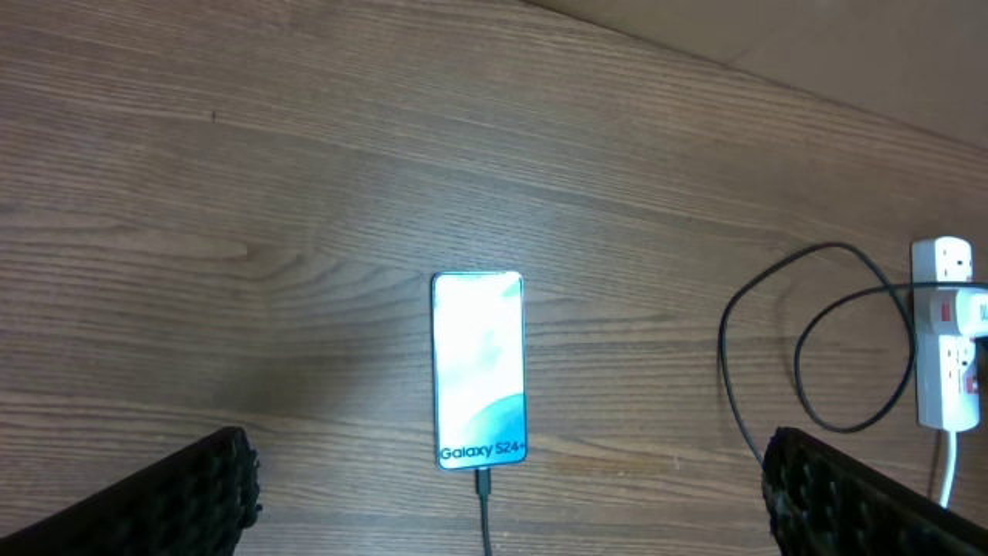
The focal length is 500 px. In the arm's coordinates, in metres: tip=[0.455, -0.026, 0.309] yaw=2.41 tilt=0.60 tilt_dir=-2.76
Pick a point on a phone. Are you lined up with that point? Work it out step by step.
Phone: pixel (479, 298)
Going straight down, the gripper lands at: (376, 348)
Error right in the picture: about 0.080 m
Error up in the picture: about 0.041 m
Picture right, in the arm's axes = (cos(yaw), sin(yaw)) = (cos(2.41), sin(2.41)) = (-0.744, 0.668)
Picture up, in the arm's axes = (-sin(yaw), cos(yaw)) = (-0.668, -0.744)
Move = error right * picture right + error up * picture up = 0.080 * (-0.744, 0.668) + 0.041 * (-0.668, -0.744) = (-0.087, 0.023) m
Goal = tip + move = (0.455, -0.026) + (-0.087, 0.023) = (0.368, -0.003) m
Distance to move = sqrt((-0.087)^2 + 0.023^2) = 0.090 m
Lined up (within 0.02 m)? 0.090 >= 0.02, so no
